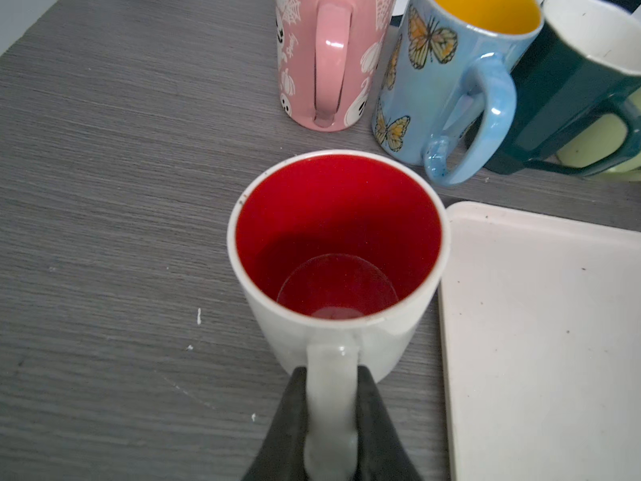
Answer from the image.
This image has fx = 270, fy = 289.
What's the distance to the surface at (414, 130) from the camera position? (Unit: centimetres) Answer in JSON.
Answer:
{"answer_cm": 21.2}
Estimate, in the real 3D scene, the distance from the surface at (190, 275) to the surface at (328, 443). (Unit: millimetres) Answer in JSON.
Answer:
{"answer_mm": 160}
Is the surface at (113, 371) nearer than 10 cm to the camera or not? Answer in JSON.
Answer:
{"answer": false}
